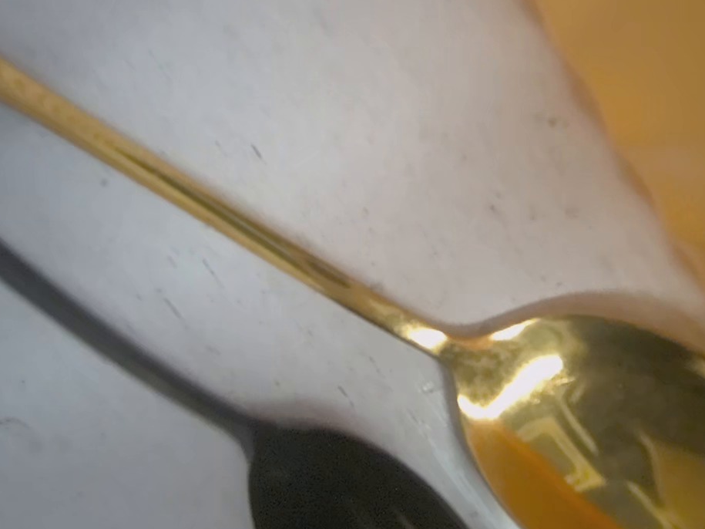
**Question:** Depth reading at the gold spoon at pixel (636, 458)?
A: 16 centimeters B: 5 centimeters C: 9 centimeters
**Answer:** C

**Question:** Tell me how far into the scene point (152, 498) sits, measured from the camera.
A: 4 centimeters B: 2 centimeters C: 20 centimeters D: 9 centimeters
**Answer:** D

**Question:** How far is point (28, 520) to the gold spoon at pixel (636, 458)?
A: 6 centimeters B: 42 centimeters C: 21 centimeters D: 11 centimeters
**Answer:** D

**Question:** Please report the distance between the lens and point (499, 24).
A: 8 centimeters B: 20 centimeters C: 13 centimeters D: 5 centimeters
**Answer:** A

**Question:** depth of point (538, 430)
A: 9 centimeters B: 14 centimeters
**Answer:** A

